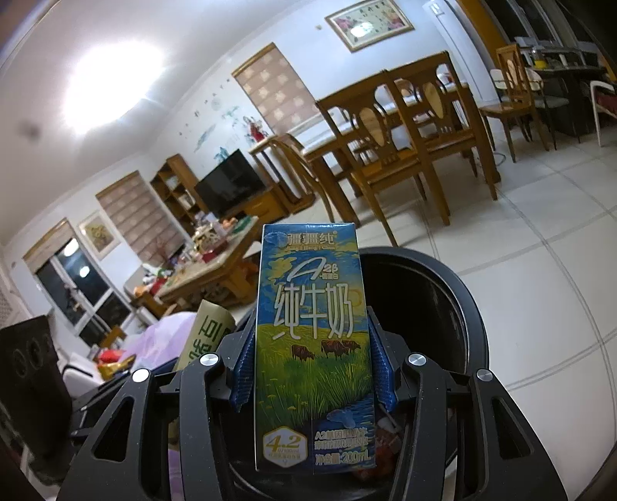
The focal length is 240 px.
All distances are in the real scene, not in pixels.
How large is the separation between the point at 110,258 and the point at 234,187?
2.341m

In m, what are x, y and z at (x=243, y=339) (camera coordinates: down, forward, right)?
(0.037, 0.101, -0.030)

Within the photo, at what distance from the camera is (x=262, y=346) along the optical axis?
103 mm

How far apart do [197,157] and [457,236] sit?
401.8 centimetres

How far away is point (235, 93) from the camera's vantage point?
2.805m

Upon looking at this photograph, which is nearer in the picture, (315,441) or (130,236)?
(315,441)

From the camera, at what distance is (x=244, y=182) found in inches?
129.52

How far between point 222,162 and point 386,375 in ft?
12.036

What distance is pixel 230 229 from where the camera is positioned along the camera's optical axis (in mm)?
2112

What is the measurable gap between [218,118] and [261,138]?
104.3 cm

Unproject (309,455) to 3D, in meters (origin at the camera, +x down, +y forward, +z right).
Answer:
(0.086, 0.079, 0.000)

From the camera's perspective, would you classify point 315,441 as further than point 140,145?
No

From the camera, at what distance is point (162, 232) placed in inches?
147.29

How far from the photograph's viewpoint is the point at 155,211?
3.698 metres

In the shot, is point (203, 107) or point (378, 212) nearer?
point (378, 212)

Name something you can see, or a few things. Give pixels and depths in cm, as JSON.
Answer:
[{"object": "bin", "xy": [455, 308], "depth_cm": 15.5}]

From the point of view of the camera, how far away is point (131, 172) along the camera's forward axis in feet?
10.992

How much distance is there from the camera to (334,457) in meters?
0.078
